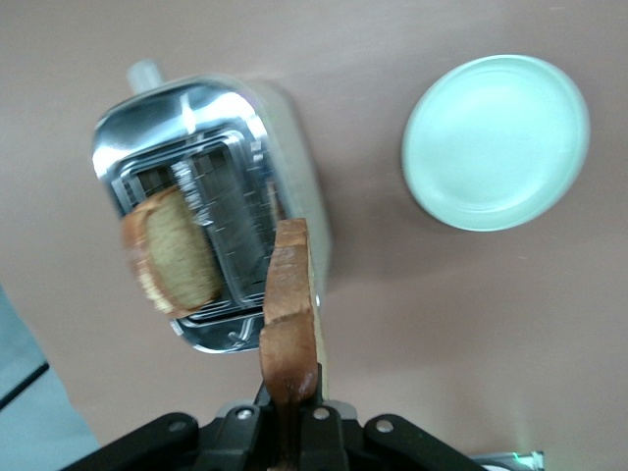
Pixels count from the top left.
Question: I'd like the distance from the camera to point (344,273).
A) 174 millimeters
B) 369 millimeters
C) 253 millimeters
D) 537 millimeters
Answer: D

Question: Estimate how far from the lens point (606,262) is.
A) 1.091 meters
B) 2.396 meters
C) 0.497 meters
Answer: C

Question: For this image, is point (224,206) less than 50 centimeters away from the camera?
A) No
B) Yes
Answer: B

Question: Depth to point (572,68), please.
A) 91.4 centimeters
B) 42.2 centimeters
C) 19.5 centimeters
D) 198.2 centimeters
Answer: B

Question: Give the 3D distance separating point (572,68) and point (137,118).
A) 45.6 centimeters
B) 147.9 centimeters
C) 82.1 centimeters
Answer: A

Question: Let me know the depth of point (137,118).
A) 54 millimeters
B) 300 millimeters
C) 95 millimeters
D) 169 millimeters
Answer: B

